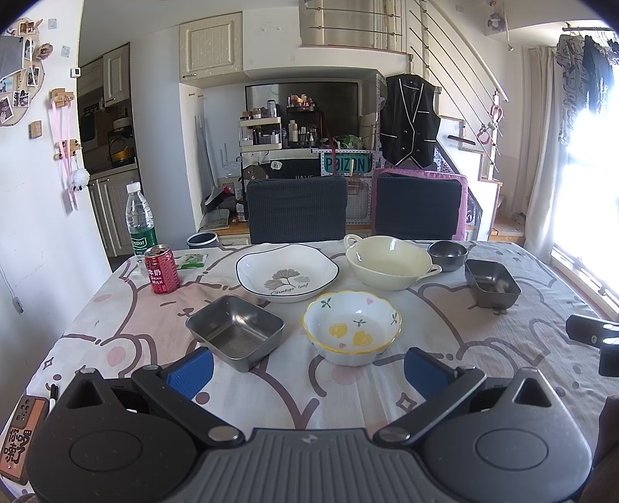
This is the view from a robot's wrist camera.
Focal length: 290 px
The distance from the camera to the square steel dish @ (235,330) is 470 millimeters.
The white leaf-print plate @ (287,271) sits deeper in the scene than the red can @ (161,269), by 93 millimeters.
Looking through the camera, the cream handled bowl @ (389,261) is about 640 millimeters away.
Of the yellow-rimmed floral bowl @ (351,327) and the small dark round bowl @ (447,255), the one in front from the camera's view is the yellow-rimmed floral bowl.
